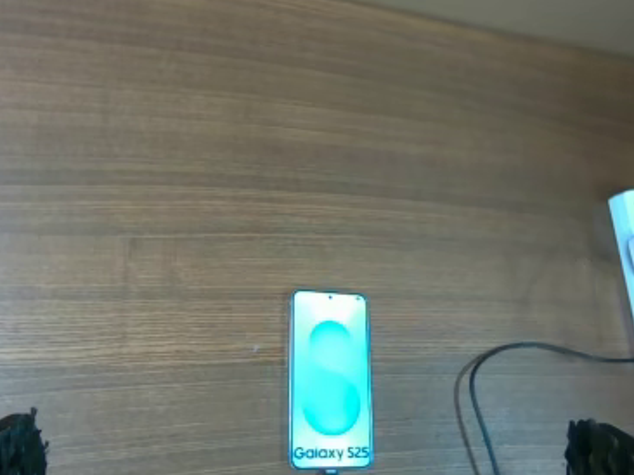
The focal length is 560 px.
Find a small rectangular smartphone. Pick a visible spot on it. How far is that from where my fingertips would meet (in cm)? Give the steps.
Where the fingertips would meet: pixel (310, 448), depth: about 9.5 cm
Small rectangular smartphone: pixel (328, 340), depth: about 48.3 cm
Forward = object depth - fingertip depth = 48.3 - 9.5 = 38.8 cm
Right of the fingertips: about 1.1 cm
Down from the fingertips: about 4.4 cm
Straight-line distance = sqrt(forward^2 + right^2 + down^2) = sqrt(38.8^2 + 1.1^2 + 4.4^2) = 39.1 cm
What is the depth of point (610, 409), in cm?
56.7
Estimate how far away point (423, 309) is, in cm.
53.0
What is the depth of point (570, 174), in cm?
65.1
